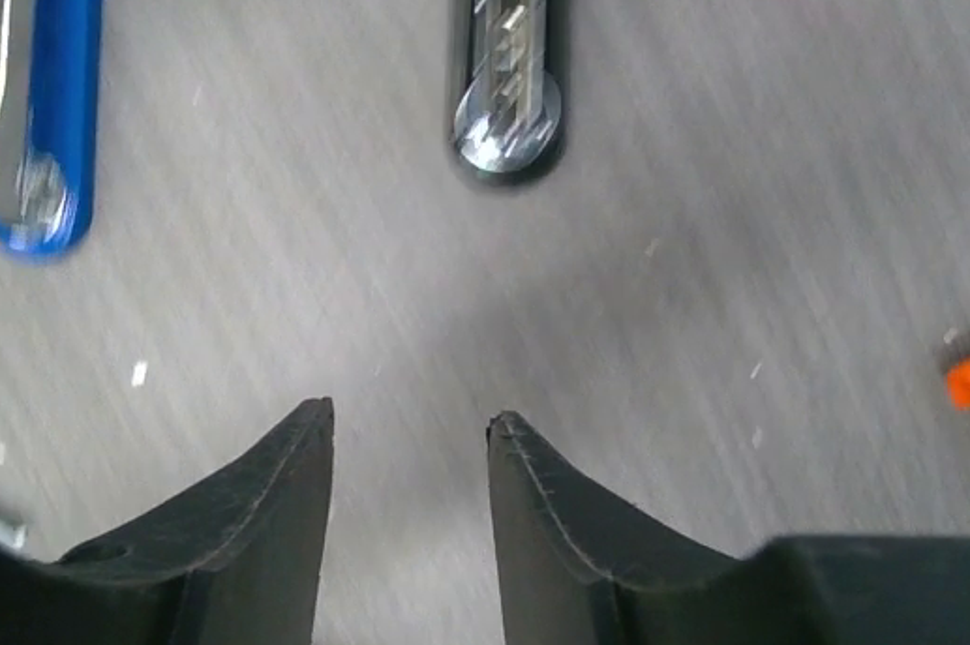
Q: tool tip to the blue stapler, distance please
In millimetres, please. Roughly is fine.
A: 165 mm.
